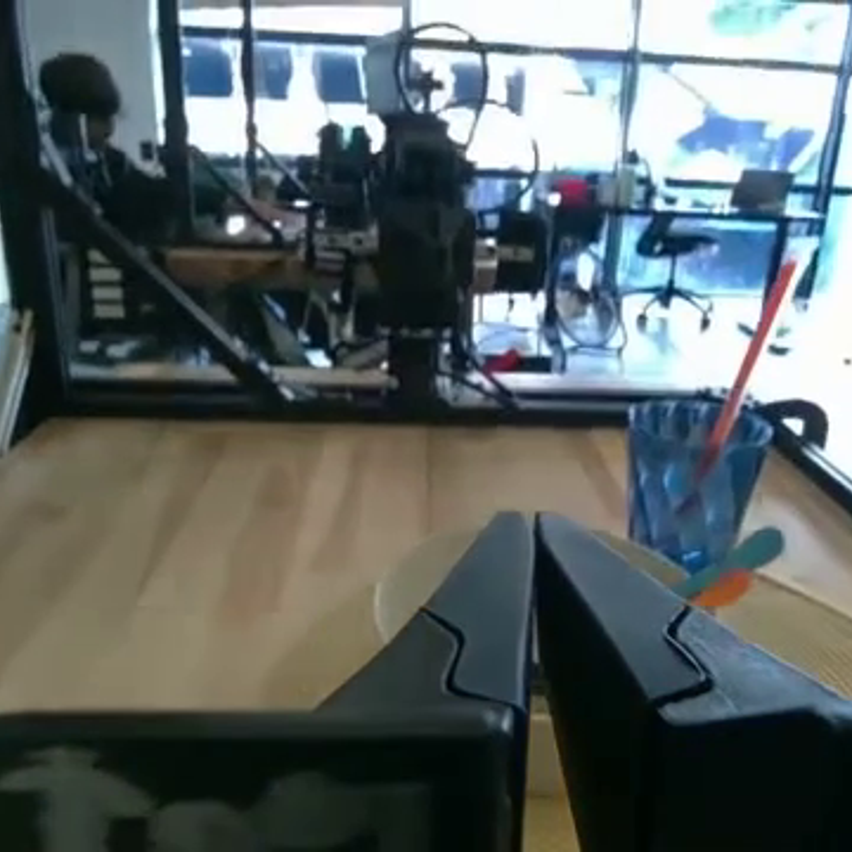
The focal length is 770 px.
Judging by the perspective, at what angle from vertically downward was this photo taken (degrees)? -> Roughly 68°.
